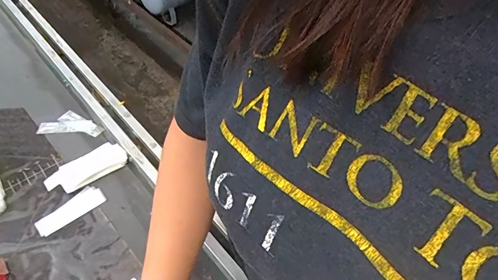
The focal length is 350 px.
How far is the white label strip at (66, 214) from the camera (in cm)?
55.2
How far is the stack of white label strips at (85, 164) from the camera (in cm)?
60.1
